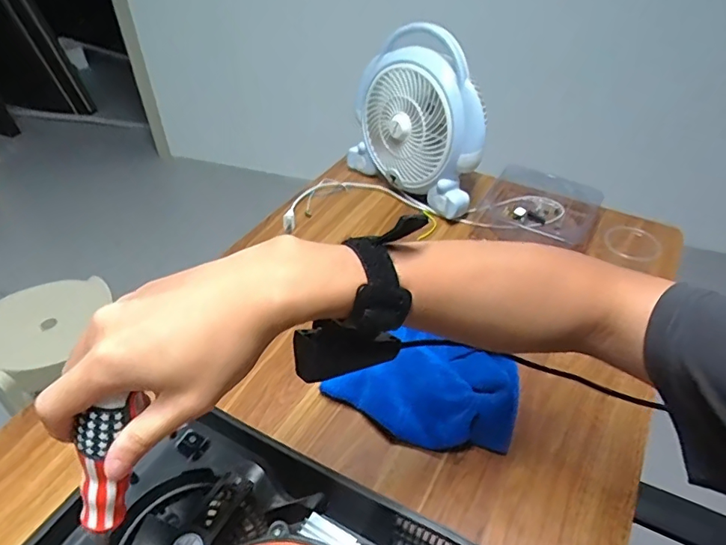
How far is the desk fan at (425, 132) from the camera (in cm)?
79.9
